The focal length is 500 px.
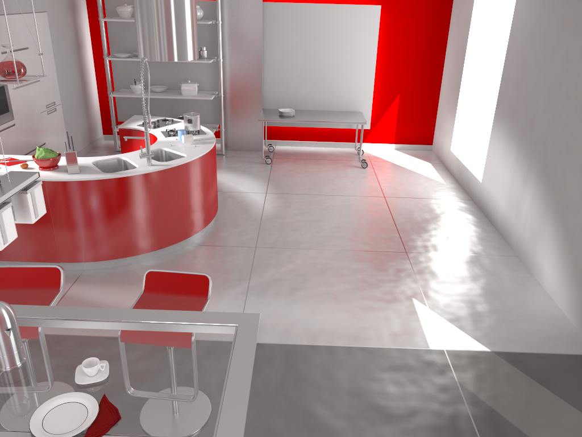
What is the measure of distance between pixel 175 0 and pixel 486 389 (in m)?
4.41

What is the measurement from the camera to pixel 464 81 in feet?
22.8

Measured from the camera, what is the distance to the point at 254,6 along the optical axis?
7216mm

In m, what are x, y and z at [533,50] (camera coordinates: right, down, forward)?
(2.32, -1.61, 4.82)

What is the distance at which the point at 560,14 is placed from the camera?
170 inches

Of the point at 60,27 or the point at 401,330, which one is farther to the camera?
the point at 60,27

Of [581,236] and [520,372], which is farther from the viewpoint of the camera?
[581,236]

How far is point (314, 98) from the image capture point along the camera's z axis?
7.79 meters

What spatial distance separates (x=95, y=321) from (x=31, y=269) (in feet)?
3.16

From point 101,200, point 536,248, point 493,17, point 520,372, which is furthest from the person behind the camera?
point 493,17

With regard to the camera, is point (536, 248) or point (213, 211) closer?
point (536, 248)

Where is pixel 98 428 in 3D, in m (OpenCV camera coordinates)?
(-0.63, 0.69, 1.65)

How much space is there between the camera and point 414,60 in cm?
781

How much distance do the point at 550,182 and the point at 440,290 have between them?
135 centimetres

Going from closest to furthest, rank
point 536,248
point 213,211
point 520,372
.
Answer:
point 520,372 < point 536,248 < point 213,211

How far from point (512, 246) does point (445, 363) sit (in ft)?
7.00

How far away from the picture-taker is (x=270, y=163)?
24.5 feet

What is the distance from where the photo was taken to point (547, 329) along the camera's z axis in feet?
12.8

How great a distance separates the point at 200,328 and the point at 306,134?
6473mm

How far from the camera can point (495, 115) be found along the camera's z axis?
5689 millimetres

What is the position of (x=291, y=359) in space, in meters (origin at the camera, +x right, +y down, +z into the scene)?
(0.00, 0.98, 3.50)

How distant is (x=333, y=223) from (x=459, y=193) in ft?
6.63

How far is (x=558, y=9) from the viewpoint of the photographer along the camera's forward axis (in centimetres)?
437
